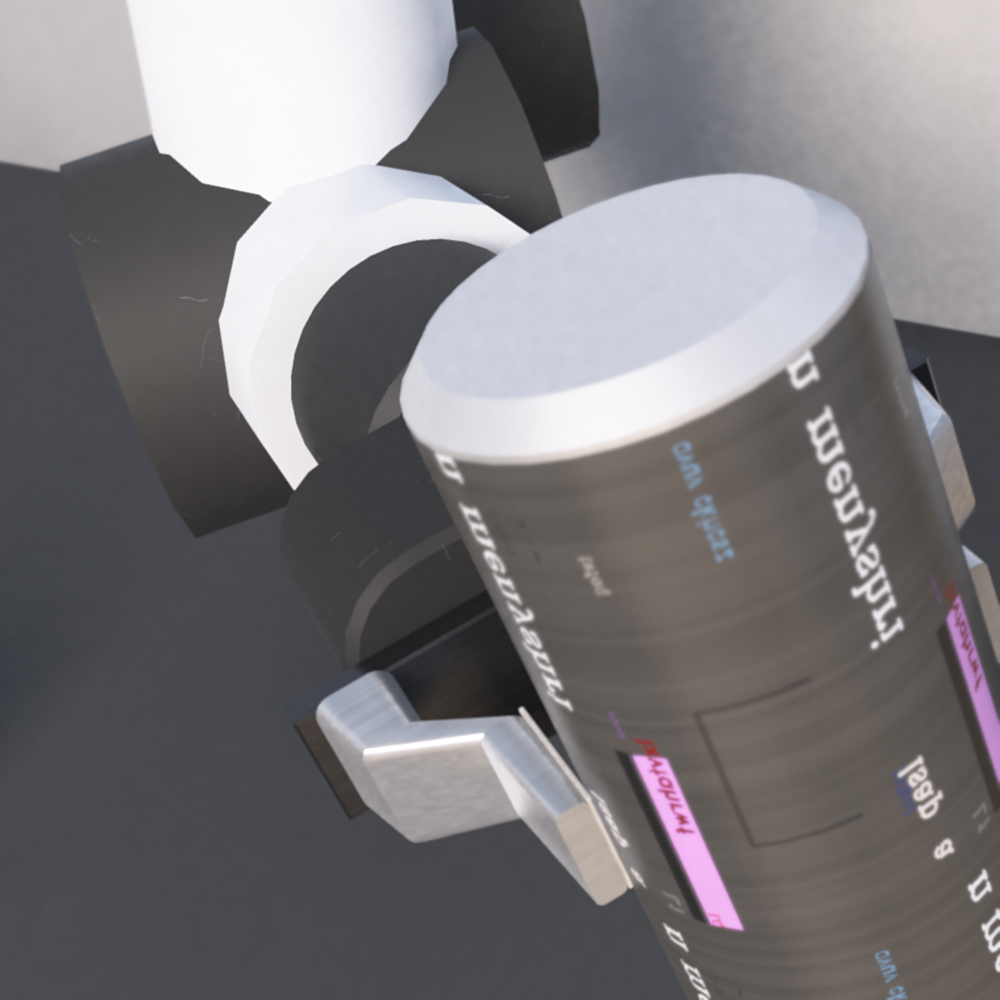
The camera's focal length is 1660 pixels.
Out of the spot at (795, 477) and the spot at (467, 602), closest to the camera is the spot at (795, 477).
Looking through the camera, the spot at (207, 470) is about 36.9 cm away.
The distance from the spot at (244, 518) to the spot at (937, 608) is 23.8 cm.
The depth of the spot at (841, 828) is 18.3 cm.
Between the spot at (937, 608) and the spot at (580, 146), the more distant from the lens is the spot at (580, 146).
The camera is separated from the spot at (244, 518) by 39.2 cm.
